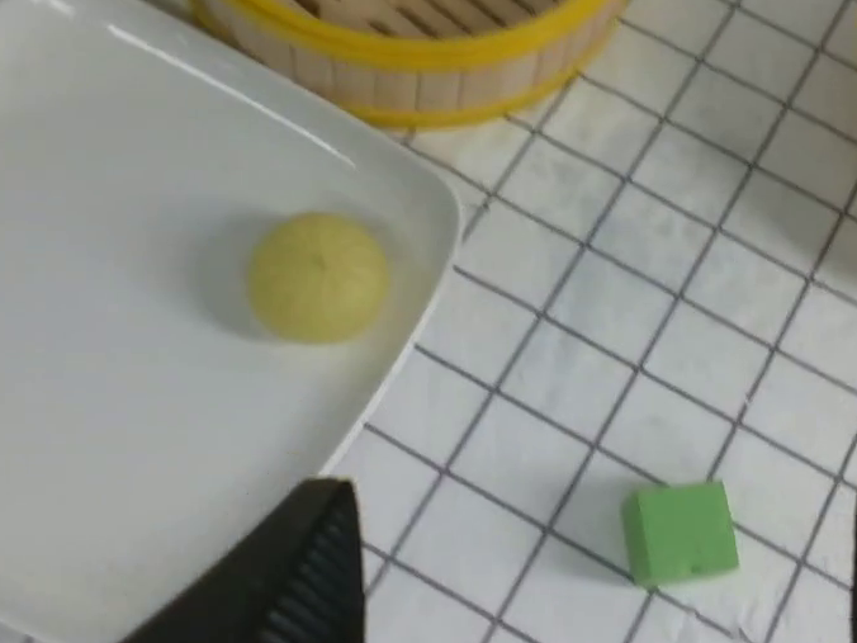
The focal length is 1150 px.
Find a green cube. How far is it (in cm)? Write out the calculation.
Pixel: (676, 515)
Endpoints: (627, 541), (731, 523)
Apparent span = √((731 − 627)² + (541 − 523)²) = 106 px
Actual span ≈ 4.1 cm
Depth = focal length × actual span / apparent span = 1150 × 4.1 / 106 = 44.5 cm
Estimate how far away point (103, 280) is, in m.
0.477
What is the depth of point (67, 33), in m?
0.520
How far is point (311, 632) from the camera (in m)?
0.098
